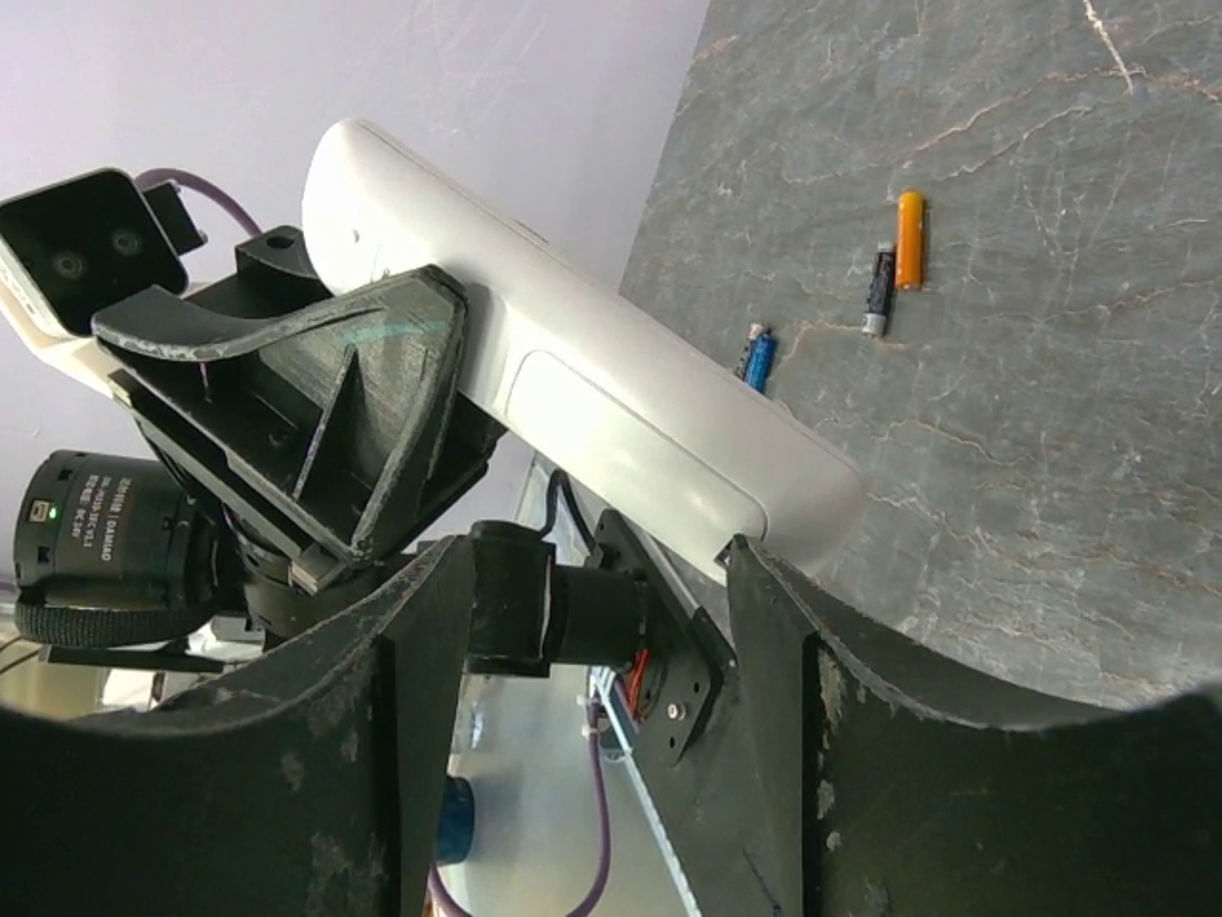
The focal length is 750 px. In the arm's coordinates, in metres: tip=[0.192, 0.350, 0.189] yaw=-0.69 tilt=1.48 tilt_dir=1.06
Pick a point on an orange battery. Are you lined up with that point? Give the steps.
Orange battery: at (909, 239)
Spot straight below the gripper: (1141, 637)
Error right in the image ≈ -0.030 m
Error up in the image ≈ 0.180 m
Image right, in the arm's axes = (cos(yaw), sin(yaw)) = (cos(-0.69), sin(-0.69)) = (0.771, -0.637)
Image up, in the arm's axes = (-sin(yaw), cos(yaw)) = (0.637, 0.771)
Move = error right × image right + error up × image up = -0.030 × (0.771, -0.637) + 0.180 × (0.637, 0.771) = (0.092, 0.158) m
New position = tip + move = (0.192, 0.350) + (0.092, 0.158) = (0.284, 0.508) m
Distance to move = √(0.092² + 0.158²) = 0.183 m
Lined up (within 0.02 m)? 0.183 ≥ 0.02, so no
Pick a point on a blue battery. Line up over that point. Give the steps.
Blue battery: at (766, 344)
Spot straight below the gripper: (1141, 637)
Error right in the image ≈ -0.135 m
Error up in the image ≈ 0.196 m
Image right, in the arm's axes = (cos(yaw), sin(yaw)) = (cos(-0.69), sin(-0.69)) = (0.771, -0.637)
Image up, in the arm's axes = (-sin(yaw), cos(yaw)) = (0.637, 0.771)
Move = error right × image right + error up × image up = -0.135 × (0.771, -0.637) + 0.196 × (0.637, 0.771) = (0.021, 0.237) m
New position = tip + move = (0.192, 0.350) + (0.021, 0.237) = (0.213, 0.587) m
Distance to move = √(0.021² + 0.237²) = 0.238 m
Already lined up (within 0.02 m)? 0.238 ≥ 0.02, so no
